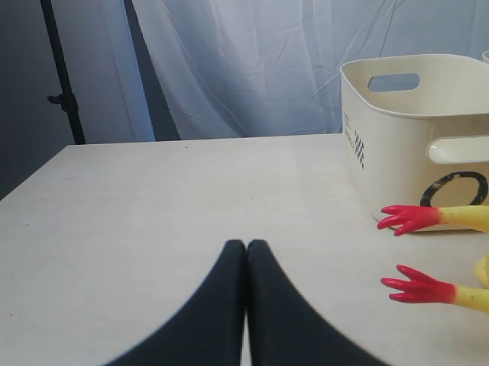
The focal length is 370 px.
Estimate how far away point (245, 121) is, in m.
0.926
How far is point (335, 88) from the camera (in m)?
0.800
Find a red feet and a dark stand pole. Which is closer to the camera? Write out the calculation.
Red feet: at (423, 289), depth ≈ 24.8 cm
Dark stand pole: at (66, 99), depth ≈ 78.6 cm
Comparison: 24.8 < 78.6
Answer: red feet
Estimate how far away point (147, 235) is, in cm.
46.3
